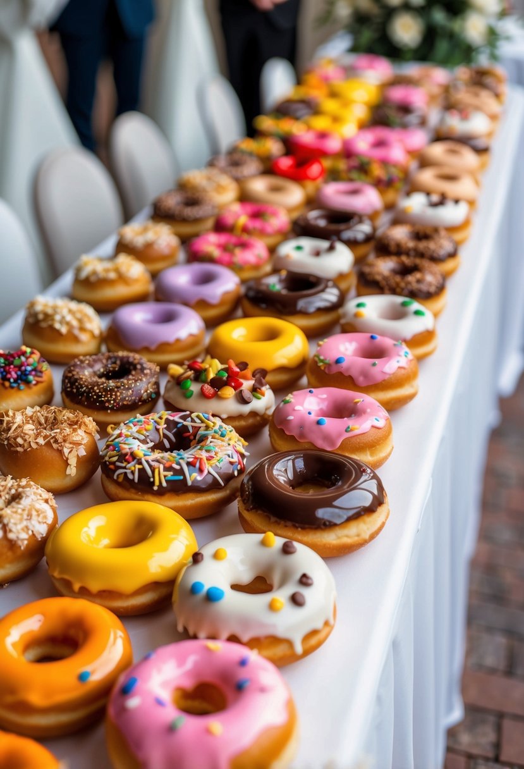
distance from camera to the chocolate icing located at (316, 504)? Use a full sentence. -> From where the picture was taken, the chocolate icing located at (316, 504) is about 72.2 cm away.
The purple icing located at (155, 324) — real length? Use a full sentence. -> The span of the purple icing located at (155, 324) along its longest direction is 7.2 cm.
Do you know how wide the candy-topped donut located at (257, 611) is? Use a full sentence. -> The span of the candy-topped donut located at (257, 611) from edge to edge is 9.0 cm.
From this photo, how wide is the yellow glazed donut located at (121, 555)? Use a full sentence. -> The real-world width of the yellow glazed donut located at (121, 555) is close to 8.8 cm.
The chocolate icing located at (316, 504) — how wide is it in reality? Use a full sentence. -> From the image, the width of the chocolate icing located at (316, 504) is estimated at 8.3 cm.
What's the camera depth reading for the yellow glazed donut located at (121, 555)? Use a full sentence. -> The range from the camera to the yellow glazed donut located at (121, 555) is 69.7 cm.
Tell which is farther away: the pink icing located at (327, 416) or the purple icing located at (155, 324). Use a full sentence. -> Between the pink icing located at (327, 416) and the purple icing located at (155, 324), the object deeper in the scene is the purple icing.
